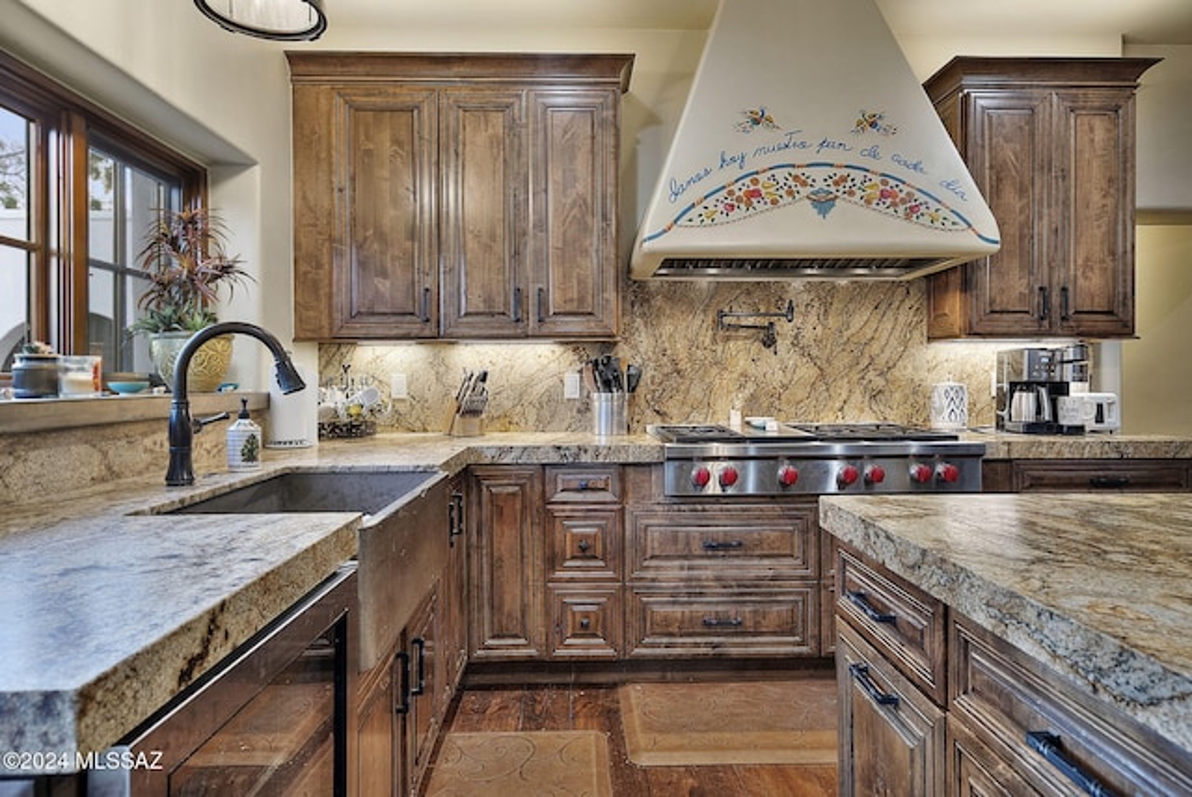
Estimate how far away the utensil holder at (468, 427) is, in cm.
302.0
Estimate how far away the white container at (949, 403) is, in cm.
324.8
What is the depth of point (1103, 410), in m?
3.01
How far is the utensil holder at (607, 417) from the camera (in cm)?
304.9
